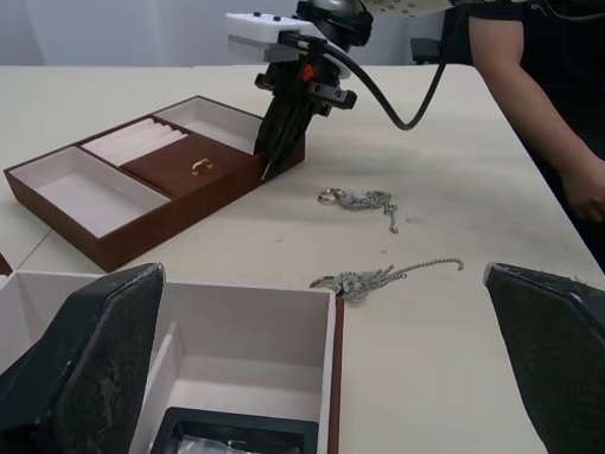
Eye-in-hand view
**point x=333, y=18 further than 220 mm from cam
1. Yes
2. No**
1

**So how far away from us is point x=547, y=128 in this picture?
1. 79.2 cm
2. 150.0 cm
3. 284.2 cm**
1

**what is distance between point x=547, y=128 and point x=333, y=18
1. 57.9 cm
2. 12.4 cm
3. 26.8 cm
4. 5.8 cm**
1

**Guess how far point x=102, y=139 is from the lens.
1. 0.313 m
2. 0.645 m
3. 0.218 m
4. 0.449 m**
4

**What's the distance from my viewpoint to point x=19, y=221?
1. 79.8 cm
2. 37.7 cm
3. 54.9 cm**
2

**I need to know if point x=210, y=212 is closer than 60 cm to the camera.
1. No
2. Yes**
2

